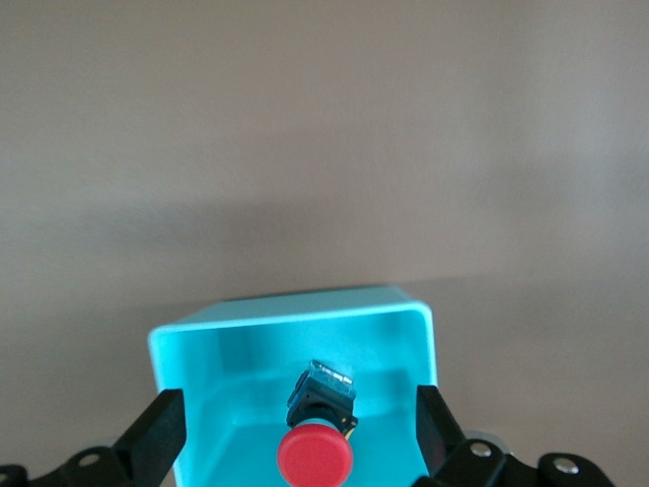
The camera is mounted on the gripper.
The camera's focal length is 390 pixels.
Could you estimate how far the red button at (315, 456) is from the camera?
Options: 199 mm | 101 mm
199 mm
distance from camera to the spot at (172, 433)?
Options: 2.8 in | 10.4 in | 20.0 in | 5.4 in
5.4 in
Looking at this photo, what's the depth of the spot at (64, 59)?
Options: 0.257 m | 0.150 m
0.257 m
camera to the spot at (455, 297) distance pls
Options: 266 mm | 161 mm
266 mm
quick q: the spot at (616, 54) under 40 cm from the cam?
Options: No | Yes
Yes
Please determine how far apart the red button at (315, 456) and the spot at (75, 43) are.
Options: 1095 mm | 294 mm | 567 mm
294 mm
